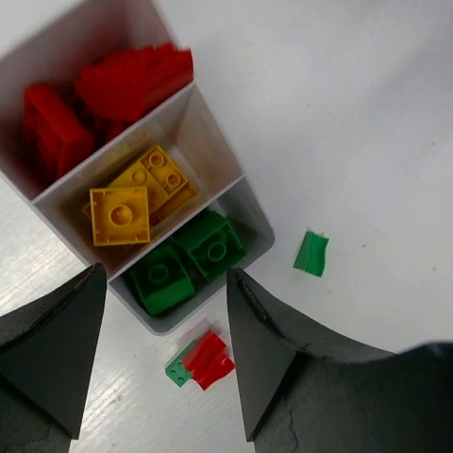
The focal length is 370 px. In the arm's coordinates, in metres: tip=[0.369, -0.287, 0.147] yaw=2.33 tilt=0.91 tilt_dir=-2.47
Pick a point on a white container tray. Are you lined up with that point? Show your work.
White container tray: at (21, 56)
Spot straight below the gripper: (155, 260)
Offset right in the image ≈ -0.059 m
Offset up in the image ≈ 0.086 m
Image right, in the arm's axes = (cos(yaw), sin(yaw)) = (cos(2.33), sin(2.33)) = (-0.688, 0.725)
Image up, in the arm's axes = (-sin(yaw), cos(yaw)) = (-0.725, -0.688)
Move = offset right × image right + offset up × image up = -0.059 × (-0.688, 0.725) + 0.086 × (-0.725, -0.688) = (-0.022, -0.102) m
Target = tip + move = (0.369, -0.287) + (-0.022, -0.102) = (0.347, -0.389) m
Length of the move = √((-0.022)² + (-0.102)²) = 0.104 m
Lined up (within 0.02 m)? 0.104 ≥ 0.02, so no
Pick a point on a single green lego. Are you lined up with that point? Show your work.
Single green lego: at (311, 254)
Spot straight below the gripper: (155, 260)
Offset right in the image ≈ 0.122 m
Offset up in the image ≈ 0.002 m
Image right, in the arm's axes = (cos(yaw), sin(yaw)) = (cos(2.33), sin(2.33)) = (-0.688, 0.725)
Image up, in the arm's axes = (-sin(yaw), cos(yaw)) = (-0.725, -0.688)
Move = offset right × image right + offset up × image up = 0.122 × (-0.688, 0.725) + 0.002 × (-0.725, -0.688) = (-0.085, 0.087) m
Target = tip + move = (0.369, -0.287) + (-0.085, 0.087) = (0.284, -0.200) m
Length of the move = √((-0.085)² + 0.087²) = 0.122 m
Lined up (within 0.02 m)? 0.122 ≥ 0.02, so no
